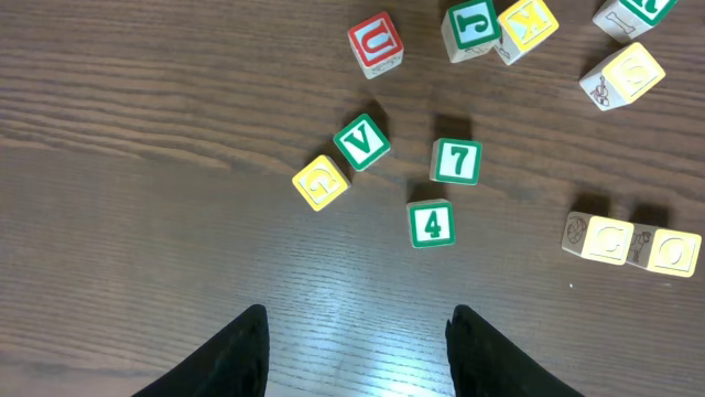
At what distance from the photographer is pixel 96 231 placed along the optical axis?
30.5cm

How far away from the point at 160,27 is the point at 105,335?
0.27 meters

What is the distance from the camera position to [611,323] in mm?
277

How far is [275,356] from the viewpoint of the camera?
0.30 meters

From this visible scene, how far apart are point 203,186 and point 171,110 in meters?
0.07

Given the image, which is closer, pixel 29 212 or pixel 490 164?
pixel 490 164

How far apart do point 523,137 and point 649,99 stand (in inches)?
3.72

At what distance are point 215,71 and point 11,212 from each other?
0.22 meters

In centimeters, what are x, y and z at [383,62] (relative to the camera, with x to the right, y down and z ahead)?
(2.0, -9.6, 25.3)

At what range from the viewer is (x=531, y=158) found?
0.27 m

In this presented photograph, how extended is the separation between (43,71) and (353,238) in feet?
0.97

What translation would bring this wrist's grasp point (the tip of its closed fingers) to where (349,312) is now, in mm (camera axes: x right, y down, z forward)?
(-4, 59, 197)

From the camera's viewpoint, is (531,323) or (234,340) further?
(531,323)

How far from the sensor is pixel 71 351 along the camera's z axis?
314mm

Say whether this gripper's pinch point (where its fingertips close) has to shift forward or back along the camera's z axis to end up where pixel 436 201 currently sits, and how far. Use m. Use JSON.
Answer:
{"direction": "forward", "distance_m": 0.163}

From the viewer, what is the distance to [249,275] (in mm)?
297

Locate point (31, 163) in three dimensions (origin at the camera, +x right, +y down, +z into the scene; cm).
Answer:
(-27.9, -3.0, 30.5)

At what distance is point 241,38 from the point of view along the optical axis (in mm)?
284

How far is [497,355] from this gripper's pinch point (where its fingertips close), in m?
0.04

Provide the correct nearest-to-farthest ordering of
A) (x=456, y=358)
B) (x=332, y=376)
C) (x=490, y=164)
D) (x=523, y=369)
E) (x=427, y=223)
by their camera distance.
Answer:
(x=523, y=369) < (x=456, y=358) < (x=427, y=223) < (x=490, y=164) < (x=332, y=376)

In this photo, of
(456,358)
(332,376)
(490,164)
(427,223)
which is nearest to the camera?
(456,358)

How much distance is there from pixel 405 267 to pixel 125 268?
239 millimetres

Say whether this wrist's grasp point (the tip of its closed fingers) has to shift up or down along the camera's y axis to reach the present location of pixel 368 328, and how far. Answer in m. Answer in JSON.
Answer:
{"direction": "down", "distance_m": 0.072}

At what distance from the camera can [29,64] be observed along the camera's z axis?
300 mm

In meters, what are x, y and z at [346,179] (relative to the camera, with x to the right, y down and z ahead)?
(-0.006, -0.014, 0.259)

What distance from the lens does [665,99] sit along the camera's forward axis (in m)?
0.26

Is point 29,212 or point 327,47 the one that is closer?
point 327,47
